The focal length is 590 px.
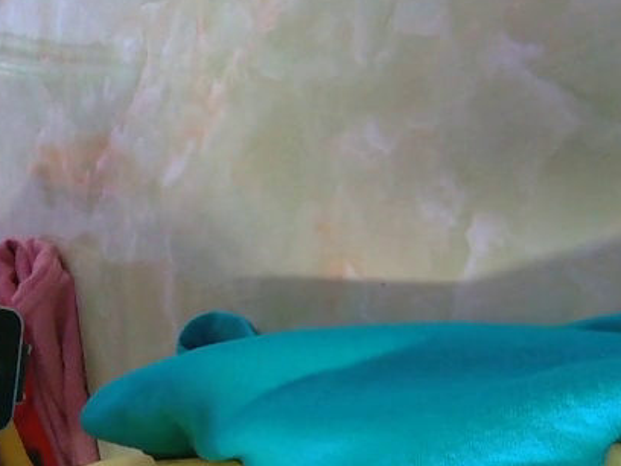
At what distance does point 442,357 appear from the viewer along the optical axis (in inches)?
4.63

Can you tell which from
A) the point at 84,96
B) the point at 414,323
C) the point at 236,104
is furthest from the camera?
the point at 84,96

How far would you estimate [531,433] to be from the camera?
0.097 metres

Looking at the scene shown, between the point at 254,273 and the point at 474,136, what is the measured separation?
3.60 inches

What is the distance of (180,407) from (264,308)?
3.9 centimetres

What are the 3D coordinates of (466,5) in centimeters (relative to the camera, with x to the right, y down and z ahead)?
(3.1, -4.6, 11.8)

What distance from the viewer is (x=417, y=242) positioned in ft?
0.437

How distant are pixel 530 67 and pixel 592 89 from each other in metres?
0.013

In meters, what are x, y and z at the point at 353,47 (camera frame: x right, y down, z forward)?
(0.011, -0.045, 0.144)

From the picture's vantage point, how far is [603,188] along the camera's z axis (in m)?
0.098

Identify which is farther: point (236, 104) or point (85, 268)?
point (85, 268)

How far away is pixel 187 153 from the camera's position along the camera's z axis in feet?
0.704

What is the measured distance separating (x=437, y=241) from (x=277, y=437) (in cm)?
6.2

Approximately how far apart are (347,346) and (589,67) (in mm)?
77

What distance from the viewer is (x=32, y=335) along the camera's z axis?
314 millimetres

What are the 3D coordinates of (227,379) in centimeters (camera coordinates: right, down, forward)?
(-2.1, 3.8, 15.5)

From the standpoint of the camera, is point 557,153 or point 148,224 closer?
point 557,153

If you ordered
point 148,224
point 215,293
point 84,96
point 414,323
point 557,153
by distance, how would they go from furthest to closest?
point 84,96 > point 148,224 > point 215,293 > point 414,323 > point 557,153

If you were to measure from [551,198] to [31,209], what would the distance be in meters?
0.346

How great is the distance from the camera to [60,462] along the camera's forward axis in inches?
12.49

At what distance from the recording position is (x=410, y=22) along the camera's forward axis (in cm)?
12.9

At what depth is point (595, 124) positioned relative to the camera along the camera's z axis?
98 millimetres

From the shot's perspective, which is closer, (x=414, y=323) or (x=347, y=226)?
(x=414, y=323)
